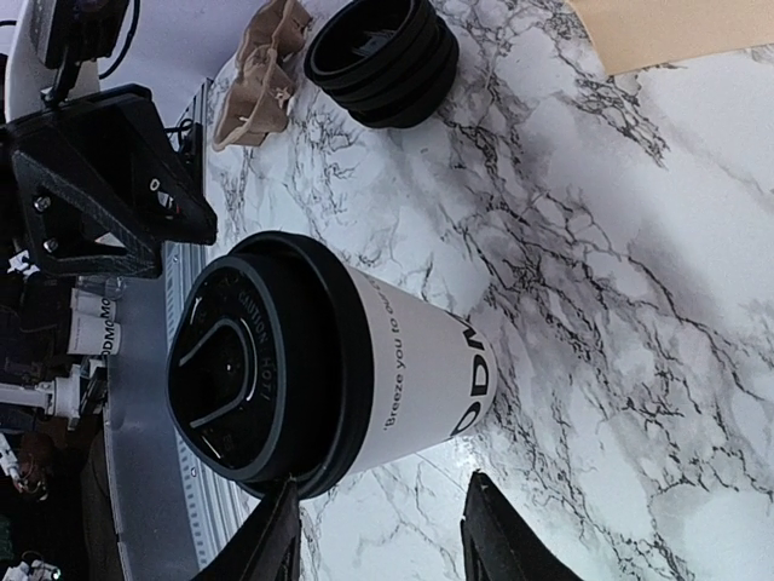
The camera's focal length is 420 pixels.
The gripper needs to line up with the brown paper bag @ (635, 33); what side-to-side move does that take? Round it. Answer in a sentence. The sideways correction needed to align the end effector with the brown paper bag @ (635, 33) is 12 centimetres to the right.
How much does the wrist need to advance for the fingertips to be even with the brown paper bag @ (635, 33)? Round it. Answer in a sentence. Measured along the approach axis, the fingertips are short of the brown paper bag @ (635, 33) by 12 centimetres.
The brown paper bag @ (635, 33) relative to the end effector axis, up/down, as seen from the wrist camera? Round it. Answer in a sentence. According to the wrist camera, the brown paper bag @ (635, 33) sits relative to the claw's center line at 13 centimetres up.
